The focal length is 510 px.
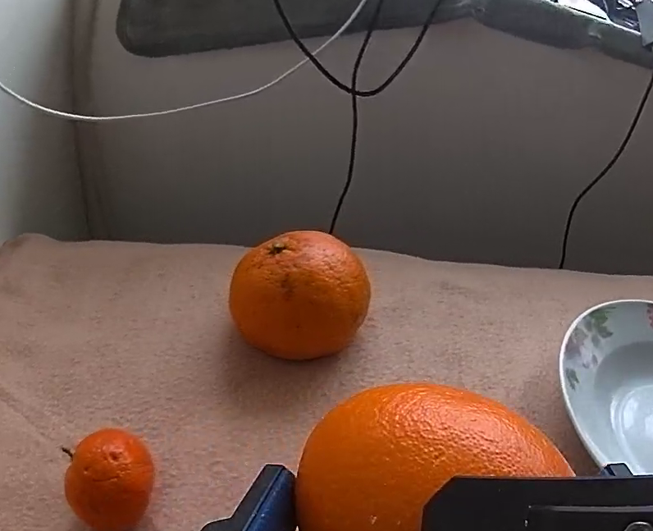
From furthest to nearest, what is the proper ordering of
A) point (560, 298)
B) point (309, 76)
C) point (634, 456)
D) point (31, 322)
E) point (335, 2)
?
1. point (309, 76)
2. point (335, 2)
3. point (560, 298)
4. point (31, 322)
5. point (634, 456)

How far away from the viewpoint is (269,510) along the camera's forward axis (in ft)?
0.324

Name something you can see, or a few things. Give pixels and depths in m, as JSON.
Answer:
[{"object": "dull round orange", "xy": [299, 294], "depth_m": 0.238}, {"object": "peach-pink cloth", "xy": [46, 326], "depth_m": 0.272}, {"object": "stemmed round mandarin", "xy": [108, 478], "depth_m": 0.161}, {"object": "white flower-patterned plate", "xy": [576, 368], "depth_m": 0.225}]

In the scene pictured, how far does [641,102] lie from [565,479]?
1.582 feet

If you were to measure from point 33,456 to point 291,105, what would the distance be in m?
0.339

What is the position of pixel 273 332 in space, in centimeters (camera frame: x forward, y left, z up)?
(24.2, 2.6, -3.2)

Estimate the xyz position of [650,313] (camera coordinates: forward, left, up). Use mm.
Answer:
(266, -199, -25)

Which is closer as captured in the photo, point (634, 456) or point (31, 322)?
point (634, 456)

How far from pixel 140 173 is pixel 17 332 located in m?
0.242

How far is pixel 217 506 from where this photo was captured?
18.8 centimetres

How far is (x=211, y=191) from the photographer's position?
47.6 cm

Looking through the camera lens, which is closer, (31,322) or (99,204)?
(31,322)

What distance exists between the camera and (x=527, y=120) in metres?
0.427

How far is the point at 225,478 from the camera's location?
199 mm

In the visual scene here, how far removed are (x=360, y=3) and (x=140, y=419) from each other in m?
0.340

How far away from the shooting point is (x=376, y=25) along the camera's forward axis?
1.292ft

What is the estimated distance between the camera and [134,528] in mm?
176

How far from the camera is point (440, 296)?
0.313 meters
